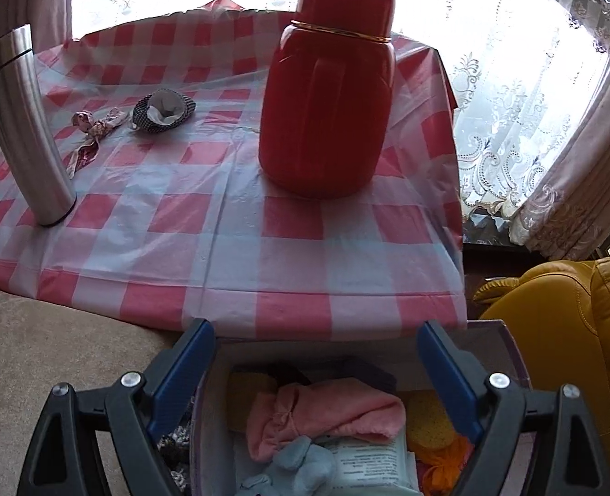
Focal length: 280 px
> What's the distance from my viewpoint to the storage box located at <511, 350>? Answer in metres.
0.230 m or so.
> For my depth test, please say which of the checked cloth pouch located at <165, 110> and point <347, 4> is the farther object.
The more distant is the checked cloth pouch located at <165, 110>.
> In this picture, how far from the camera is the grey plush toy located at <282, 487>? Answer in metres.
Close to 0.180 m.
